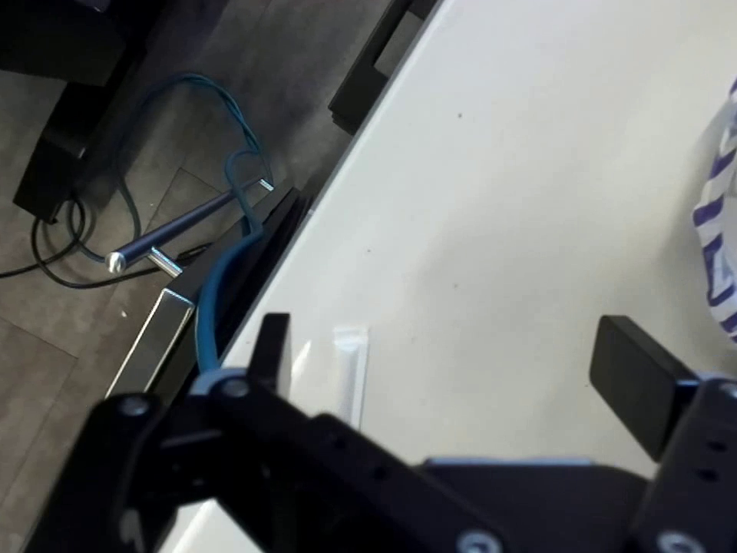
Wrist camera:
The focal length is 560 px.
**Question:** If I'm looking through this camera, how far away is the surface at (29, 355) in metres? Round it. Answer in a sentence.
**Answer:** It's 1.13m away.

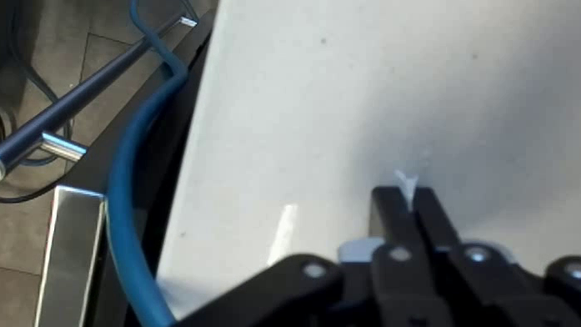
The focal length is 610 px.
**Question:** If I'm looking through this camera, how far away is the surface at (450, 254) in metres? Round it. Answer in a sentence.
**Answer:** It's 0.13m away.

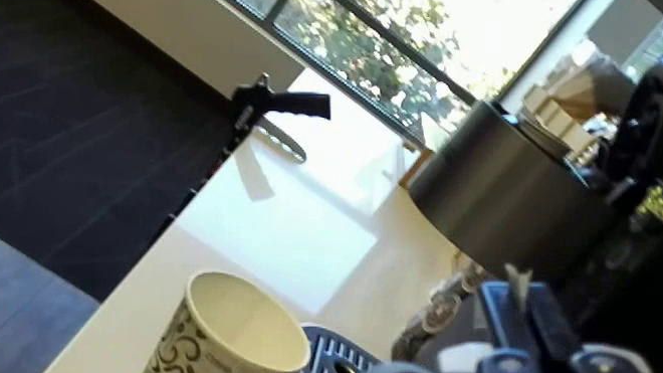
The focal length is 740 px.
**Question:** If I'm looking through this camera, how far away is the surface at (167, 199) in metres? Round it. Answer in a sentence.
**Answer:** It's 2.77m away.

